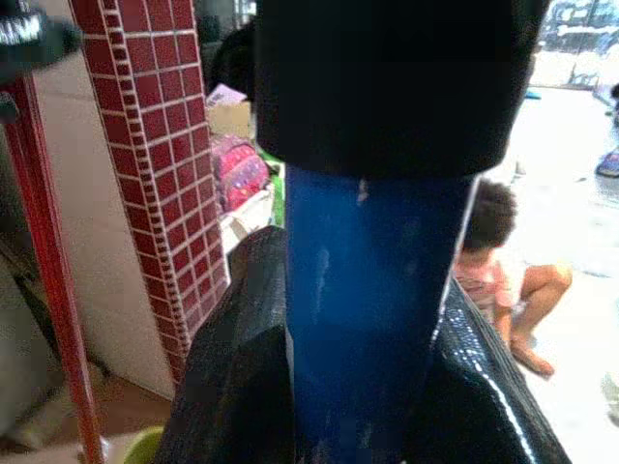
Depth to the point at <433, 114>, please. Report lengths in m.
0.054 meters
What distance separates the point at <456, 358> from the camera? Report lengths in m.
0.060 meters
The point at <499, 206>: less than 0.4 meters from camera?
no
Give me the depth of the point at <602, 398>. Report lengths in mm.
955 millimeters
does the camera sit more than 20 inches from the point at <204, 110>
yes
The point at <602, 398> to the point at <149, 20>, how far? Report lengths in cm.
124.6 centimeters
